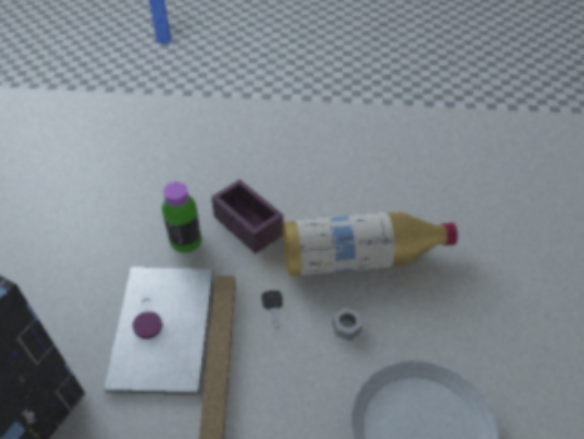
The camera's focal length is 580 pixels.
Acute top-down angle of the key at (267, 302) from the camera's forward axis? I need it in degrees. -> ~9°
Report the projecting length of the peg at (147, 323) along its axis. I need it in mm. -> ~6 mm
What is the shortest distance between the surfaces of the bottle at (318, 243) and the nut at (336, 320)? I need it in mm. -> ~51 mm
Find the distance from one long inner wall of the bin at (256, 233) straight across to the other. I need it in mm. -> ~37 mm
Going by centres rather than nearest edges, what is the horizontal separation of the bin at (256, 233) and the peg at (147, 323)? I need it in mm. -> ~203 mm
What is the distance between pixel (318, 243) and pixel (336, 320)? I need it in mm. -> ~94 mm
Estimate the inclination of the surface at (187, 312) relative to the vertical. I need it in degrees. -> ~90°
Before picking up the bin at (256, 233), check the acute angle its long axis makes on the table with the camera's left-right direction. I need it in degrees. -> ~47°
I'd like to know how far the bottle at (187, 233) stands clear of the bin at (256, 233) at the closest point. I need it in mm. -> ~32 mm
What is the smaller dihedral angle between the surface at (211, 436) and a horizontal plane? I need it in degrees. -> ~1°
